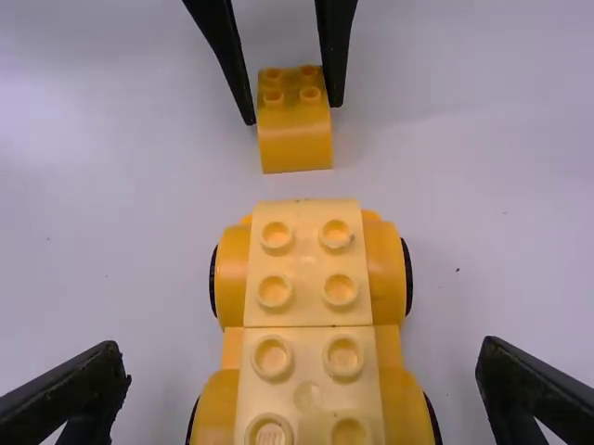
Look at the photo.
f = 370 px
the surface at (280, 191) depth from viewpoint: 15.9 cm
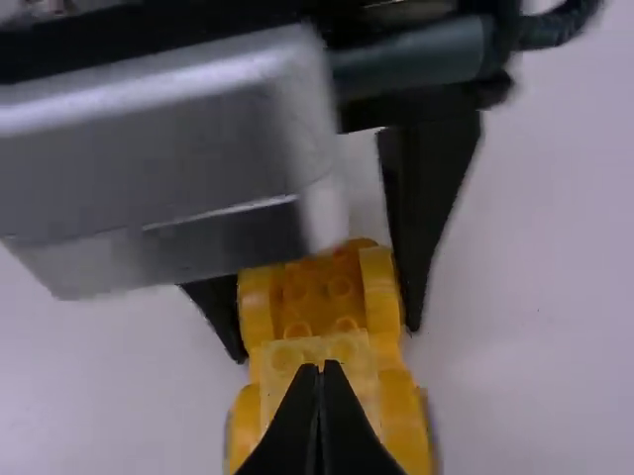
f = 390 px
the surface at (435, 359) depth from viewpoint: 14.3 cm
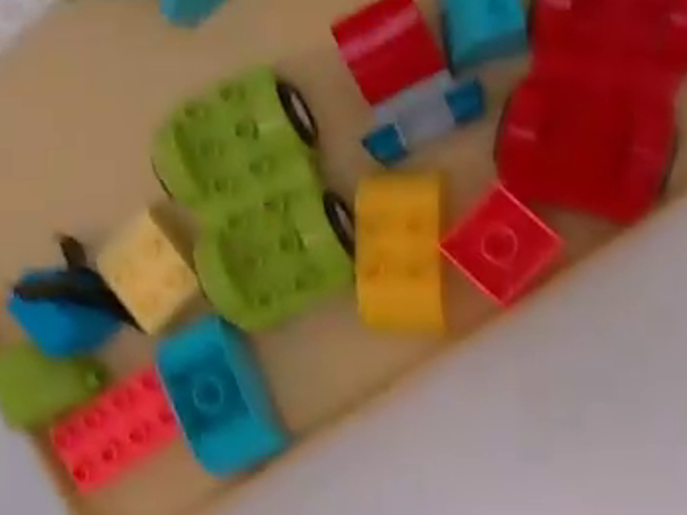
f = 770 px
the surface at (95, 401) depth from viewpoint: 33.2 cm
